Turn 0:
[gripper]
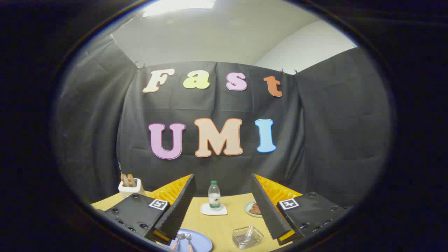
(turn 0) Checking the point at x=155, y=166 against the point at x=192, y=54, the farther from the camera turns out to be the point at x=192, y=54.
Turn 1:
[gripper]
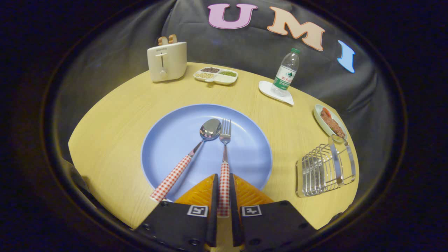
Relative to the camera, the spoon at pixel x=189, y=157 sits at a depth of 155 mm.
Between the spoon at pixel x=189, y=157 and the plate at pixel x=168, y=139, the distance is 64 mm.
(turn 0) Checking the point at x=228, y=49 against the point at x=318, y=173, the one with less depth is the point at x=318, y=173.
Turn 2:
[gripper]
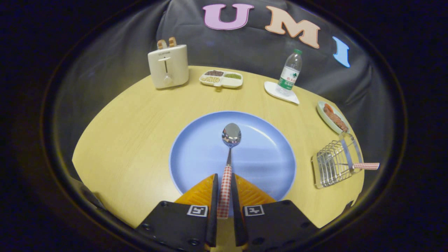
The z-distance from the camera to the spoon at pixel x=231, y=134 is 213 mm.
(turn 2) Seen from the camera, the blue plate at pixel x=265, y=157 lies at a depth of 194 mm.
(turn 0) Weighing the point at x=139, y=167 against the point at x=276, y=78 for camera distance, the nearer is the point at x=139, y=167.
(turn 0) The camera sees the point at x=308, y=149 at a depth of 766 mm.
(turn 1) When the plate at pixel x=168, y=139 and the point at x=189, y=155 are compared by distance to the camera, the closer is the point at x=189, y=155.
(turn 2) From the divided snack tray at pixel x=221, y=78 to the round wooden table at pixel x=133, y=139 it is 353 mm.
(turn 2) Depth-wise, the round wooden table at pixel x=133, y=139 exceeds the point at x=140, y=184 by 57 mm.
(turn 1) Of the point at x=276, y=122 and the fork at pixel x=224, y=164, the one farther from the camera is the point at x=276, y=122.
